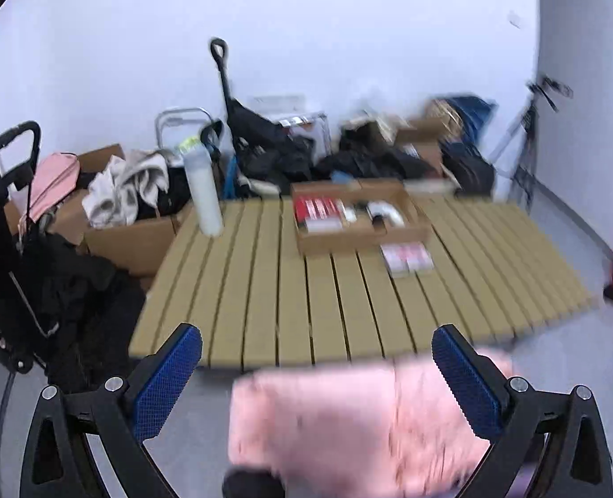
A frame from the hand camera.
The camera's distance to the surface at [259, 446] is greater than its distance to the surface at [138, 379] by 27.1 cm.
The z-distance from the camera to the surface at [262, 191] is 85.2 cm.
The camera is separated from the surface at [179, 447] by 60.5 cm.
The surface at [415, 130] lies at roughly 80.8 cm from the camera.
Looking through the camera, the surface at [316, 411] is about 31.7 cm away.
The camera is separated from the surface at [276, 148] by 95.1 cm.
